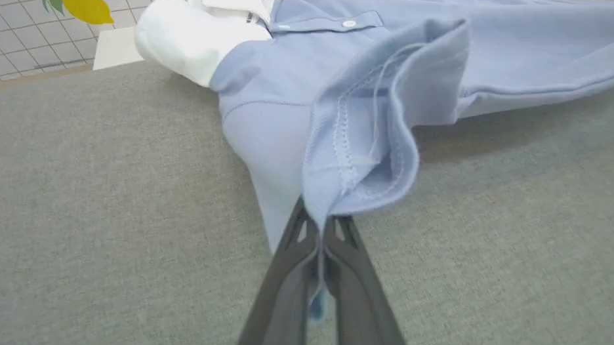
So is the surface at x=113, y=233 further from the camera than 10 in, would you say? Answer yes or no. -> No
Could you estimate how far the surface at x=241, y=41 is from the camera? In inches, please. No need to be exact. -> 10
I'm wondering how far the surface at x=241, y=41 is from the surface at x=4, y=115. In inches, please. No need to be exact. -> 8
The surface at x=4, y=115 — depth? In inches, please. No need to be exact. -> 10
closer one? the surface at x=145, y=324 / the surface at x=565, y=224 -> surface at x=145, y=324
